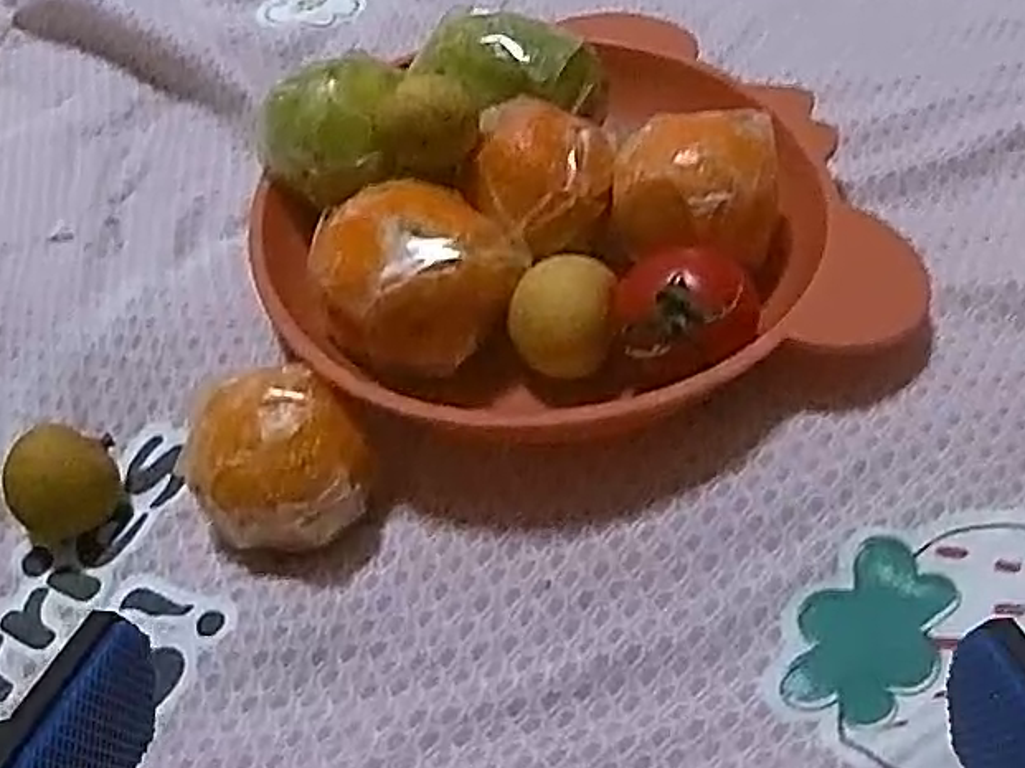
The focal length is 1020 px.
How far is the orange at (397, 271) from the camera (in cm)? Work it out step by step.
Actual size ≈ 4.4 cm
Edge pixels: (319, 224), (493, 330)
Size in pixels = √((493 - 319)² + (330 - 224)²) = 204 px
Distance = focal length × actual size / size in pixels = 1020 × 4.4 / 204 = 22.0 cm
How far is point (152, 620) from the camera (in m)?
0.19
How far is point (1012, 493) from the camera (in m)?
0.18
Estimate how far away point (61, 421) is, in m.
0.22
